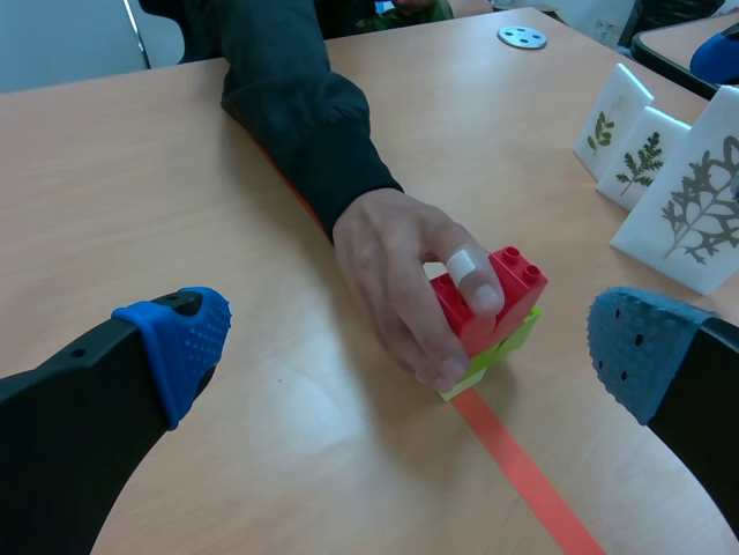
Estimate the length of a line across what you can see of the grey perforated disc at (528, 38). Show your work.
True size ≈ 7.3 cm
Opposite edges: (498, 34), (547, 41)
Size in pixels = sqrt((547 - 498)^2 + (41 - 34)^2) = 49 px
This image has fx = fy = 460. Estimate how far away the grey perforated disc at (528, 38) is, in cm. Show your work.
Depth = focal length * true size / size in pixels = 460 * 7.3 / 49 = 68.5 cm
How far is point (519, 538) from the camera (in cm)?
24.9
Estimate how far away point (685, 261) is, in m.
0.373
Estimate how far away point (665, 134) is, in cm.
38.2
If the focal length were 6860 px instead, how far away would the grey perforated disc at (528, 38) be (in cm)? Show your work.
Depth = focal length * true size / size in pixels = 6860 * 7.3 / 49 = 1022.0 cm
